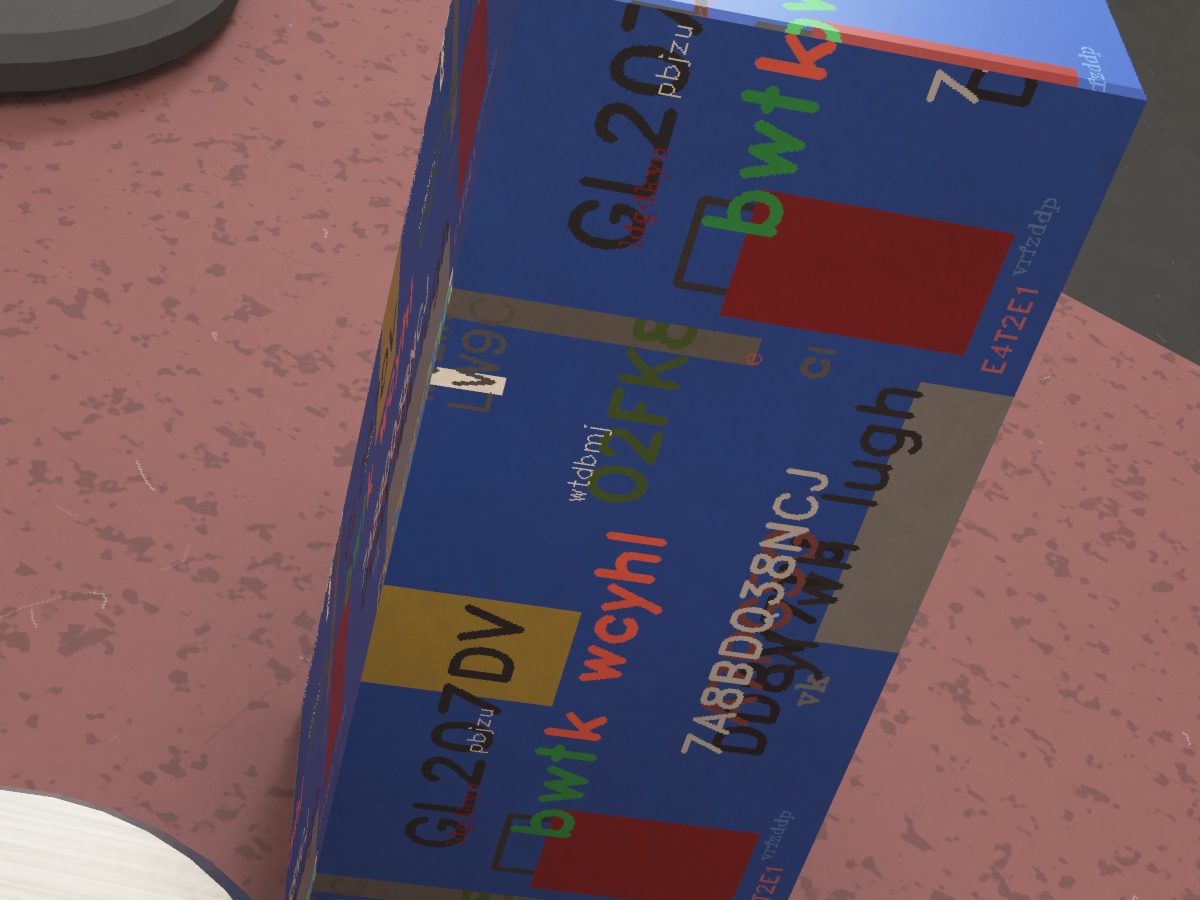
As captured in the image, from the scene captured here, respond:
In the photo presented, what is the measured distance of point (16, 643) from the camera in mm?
414

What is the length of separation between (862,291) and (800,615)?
0.174 ft

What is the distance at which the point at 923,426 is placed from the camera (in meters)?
0.275

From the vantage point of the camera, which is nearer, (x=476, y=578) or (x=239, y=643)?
(x=476, y=578)

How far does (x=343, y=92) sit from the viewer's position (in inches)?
22.86

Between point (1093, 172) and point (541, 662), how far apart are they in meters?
0.099

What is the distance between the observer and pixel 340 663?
34.0cm

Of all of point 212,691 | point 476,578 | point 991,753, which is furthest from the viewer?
point 991,753

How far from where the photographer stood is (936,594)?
48.4cm

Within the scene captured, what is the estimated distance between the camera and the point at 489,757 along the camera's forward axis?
31.2 centimetres

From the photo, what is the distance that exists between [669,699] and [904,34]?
0.103 metres

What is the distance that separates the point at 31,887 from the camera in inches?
9.54

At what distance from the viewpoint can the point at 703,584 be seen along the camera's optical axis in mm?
292

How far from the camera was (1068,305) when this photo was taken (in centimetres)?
58.3

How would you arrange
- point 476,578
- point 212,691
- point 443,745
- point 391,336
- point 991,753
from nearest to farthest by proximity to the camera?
point 476,578
point 443,745
point 391,336
point 212,691
point 991,753

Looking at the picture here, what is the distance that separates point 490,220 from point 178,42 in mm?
332

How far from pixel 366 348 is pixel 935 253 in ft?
0.856

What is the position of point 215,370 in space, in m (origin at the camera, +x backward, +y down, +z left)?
(-0.486, -0.017, 0.083)

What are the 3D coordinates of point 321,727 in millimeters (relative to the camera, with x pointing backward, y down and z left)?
(-359, 44, 45)

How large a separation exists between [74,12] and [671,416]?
32.2cm

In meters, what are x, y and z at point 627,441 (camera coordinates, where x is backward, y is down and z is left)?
(-0.275, -0.001, -0.003)
